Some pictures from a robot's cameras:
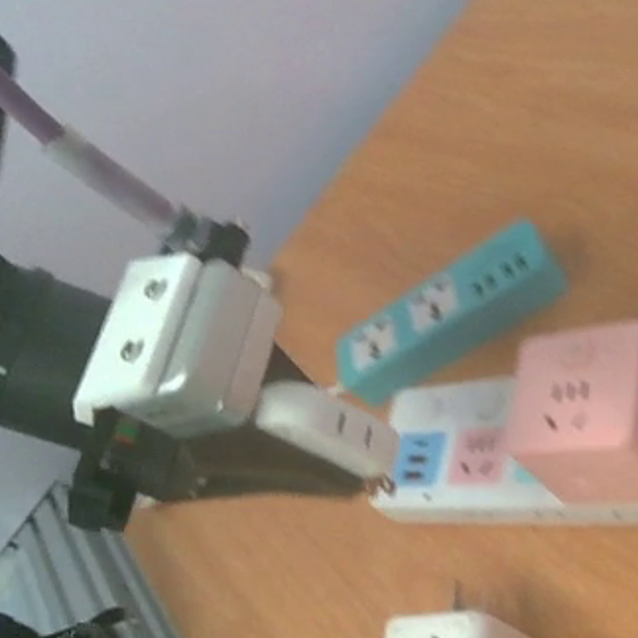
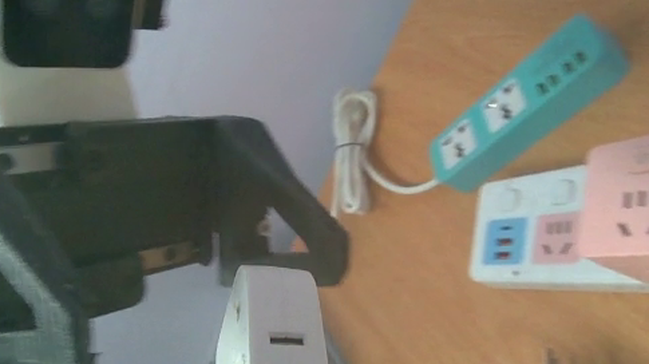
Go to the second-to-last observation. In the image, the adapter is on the right.
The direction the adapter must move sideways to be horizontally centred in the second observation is left.
